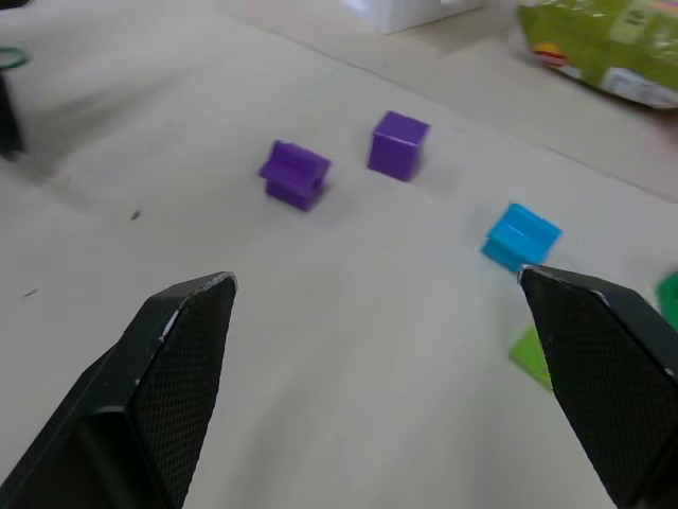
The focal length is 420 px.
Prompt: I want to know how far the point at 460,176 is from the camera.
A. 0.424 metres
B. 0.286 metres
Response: B

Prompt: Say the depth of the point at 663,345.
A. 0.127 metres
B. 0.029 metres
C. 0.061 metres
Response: C

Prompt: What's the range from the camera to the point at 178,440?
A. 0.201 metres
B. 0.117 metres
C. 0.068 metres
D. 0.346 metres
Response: C

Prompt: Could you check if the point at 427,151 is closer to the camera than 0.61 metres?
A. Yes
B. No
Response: A

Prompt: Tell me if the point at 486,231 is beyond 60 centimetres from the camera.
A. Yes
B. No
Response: B

